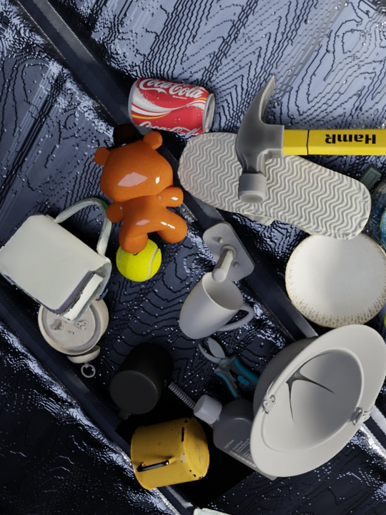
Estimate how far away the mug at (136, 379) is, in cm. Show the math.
Endpoints: (165, 349), (121, 413)
Physical size ≈ 12.4 cm
Size in pixels = √((165 - 121)² + (413 - 349)²) = 78 px
Focal length ≈ 660 px
Depth = focal length × physical size / size in pixels = 660 × 12.4 / 78 = 104.9 cm
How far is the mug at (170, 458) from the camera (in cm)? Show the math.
Endpoints: (130, 460), (208, 445)
Physical size ≈ 12.4 cm
Size in pixels = √((208 - 130)² + (460 - 445)²) = 79 px
Depth = focal length × physical size / size in pixels = 660 × 12.4 / 79 = 103.6 cm
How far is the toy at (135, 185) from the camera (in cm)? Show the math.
Endpoints: (144, 135), (177, 243)
Physical size ≈ 15.7 cm
Size in pixels = √((177 - 144)² + (243 - 135)²) = 113 px
Depth = focal length × physical size / size in pixels = 660 × 15.7 / 113 = 91.7 cm
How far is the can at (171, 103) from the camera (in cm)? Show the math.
Endpoints: (128, 99), (214, 113)
Physical size ≈ 11.5 cm
Size in pixels = √((214 - 128)² + (113 - 99)²) = 87 px
Depth = focal length × physical size / size in pixels = 660 × 11.5 / 87 = 87.2 cm
